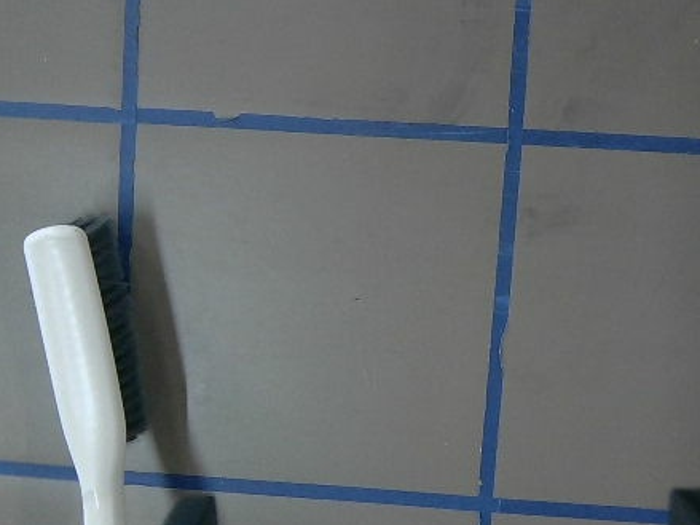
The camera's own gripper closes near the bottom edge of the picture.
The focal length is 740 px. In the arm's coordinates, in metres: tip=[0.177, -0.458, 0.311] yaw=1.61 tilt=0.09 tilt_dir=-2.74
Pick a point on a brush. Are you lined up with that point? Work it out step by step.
Brush: pixel (78, 281)
Where the gripper would land: (423, 322)
Error right in the picture ≈ -0.198 m
Error up in the picture ≈ 0.035 m
Picture right, in the arm's axes = (cos(yaw), sin(yaw)) = (cos(1.61), sin(1.61)) = (-0.039, 0.999)
Picture up, in the arm's axes = (-sin(yaw), cos(yaw)) = (-0.999, -0.039)
Move = error right × picture right + error up × picture up = -0.198 × (-0.039, 0.999) + 0.035 × (-0.999, -0.039) = (-0.027, -0.199) m
New position = tip + move = (0.177, -0.458) + (-0.027, -0.199) = (0.150, -0.657) m
Distance to move = √((-0.027)² + (-0.199)²) = 0.201 m
Lined up (within 0.02 m)? 0.201 ≥ 0.02, so no
